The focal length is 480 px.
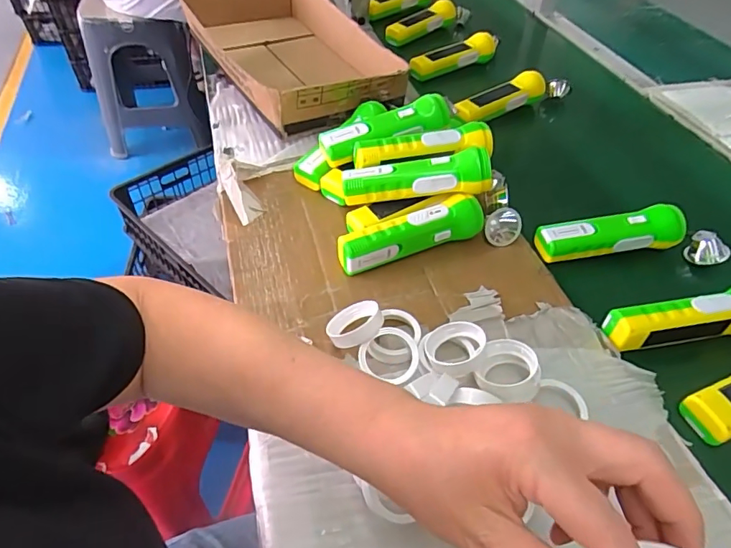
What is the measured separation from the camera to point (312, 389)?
0.27m

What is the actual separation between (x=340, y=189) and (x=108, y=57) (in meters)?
1.15

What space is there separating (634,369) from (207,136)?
1528 millimetres

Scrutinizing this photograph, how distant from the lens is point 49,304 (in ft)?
0.85

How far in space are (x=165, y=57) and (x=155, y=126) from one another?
0.976ft

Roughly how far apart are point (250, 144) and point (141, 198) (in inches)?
31.82

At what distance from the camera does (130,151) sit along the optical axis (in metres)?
1.67

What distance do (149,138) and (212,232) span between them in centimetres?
53.6

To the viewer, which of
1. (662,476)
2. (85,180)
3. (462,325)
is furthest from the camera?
(85,180)

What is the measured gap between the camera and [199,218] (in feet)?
4.58

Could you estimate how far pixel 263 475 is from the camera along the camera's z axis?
369 millimetres

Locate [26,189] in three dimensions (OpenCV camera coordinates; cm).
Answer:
(-113.3, -28.5, 162.2)

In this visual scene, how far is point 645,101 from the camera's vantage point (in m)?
0.72

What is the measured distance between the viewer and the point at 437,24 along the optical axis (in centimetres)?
82.6

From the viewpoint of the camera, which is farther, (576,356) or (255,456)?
(576,356)

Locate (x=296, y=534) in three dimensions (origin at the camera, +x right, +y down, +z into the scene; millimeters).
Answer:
(-48, 184, 342)

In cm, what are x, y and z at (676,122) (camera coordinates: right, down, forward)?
(44.1, -21.6, 68.9)

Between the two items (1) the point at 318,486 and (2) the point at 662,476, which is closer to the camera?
(2) the point at 662,476

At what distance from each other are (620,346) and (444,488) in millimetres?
306

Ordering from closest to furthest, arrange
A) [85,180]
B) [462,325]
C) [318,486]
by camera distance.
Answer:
[318,486] < [462,325] < [85,180]

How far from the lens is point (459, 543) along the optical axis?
21.4 centimetres

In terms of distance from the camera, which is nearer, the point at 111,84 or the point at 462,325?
the point at 462,325

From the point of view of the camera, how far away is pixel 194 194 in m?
1.41
